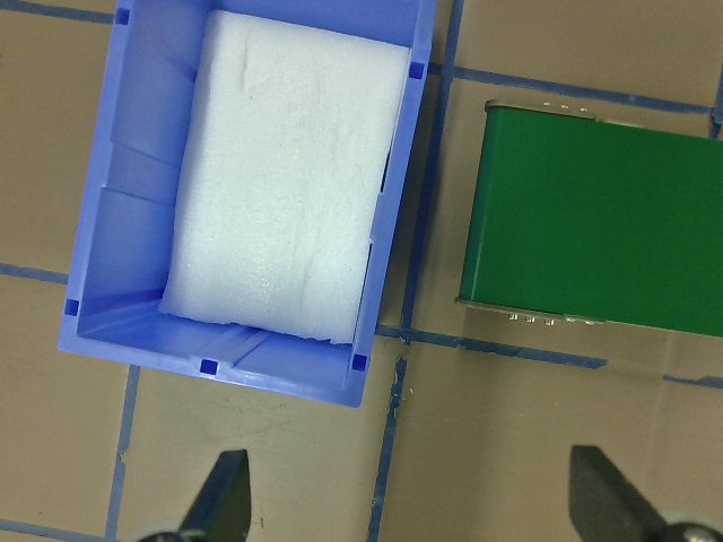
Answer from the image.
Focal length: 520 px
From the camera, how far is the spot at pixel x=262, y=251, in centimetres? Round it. Approximately 44 cm
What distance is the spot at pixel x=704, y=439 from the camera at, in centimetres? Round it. Approximately 47 cm
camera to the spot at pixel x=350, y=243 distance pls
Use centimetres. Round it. Approximately 44 cm
